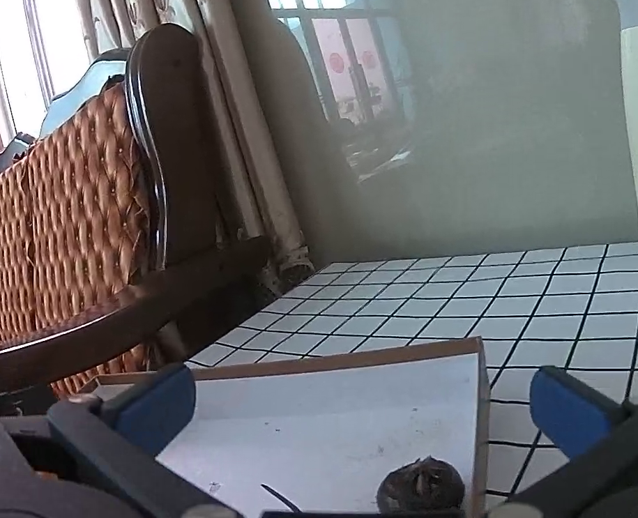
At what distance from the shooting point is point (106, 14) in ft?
2.554

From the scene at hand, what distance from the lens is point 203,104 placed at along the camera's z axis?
2.394 ft

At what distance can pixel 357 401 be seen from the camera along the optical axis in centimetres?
34.5

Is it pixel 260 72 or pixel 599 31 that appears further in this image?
pixel 260 72

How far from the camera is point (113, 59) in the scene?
30.45 inches

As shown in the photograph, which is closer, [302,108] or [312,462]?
[312,462]

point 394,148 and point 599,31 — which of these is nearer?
point 599,31

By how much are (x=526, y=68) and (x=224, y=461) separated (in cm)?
48.7

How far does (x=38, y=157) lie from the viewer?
0.921 meters

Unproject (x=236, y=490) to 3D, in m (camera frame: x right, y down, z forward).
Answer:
(-0.054, 0.145, 0.302)

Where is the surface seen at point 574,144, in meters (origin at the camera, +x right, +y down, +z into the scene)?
(0.276, -0.125, 0.509)

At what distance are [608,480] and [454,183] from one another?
58.3cm

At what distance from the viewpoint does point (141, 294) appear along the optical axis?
0.586 m

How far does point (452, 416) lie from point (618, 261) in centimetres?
26.3

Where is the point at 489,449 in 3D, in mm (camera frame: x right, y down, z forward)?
(97, 111, 275)

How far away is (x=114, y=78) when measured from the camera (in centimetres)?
74.0

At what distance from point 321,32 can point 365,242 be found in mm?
298

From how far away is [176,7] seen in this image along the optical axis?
709mm

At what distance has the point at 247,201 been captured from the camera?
0.764 meters

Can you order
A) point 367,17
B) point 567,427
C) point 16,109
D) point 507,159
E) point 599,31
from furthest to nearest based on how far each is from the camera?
point 16,109, point 367,17, point 507,159, point 599,31, point 567,427

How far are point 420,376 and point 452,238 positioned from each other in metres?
0.351

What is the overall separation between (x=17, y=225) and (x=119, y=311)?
69.4 cm

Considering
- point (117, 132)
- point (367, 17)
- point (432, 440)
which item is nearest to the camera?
point (432, 440)
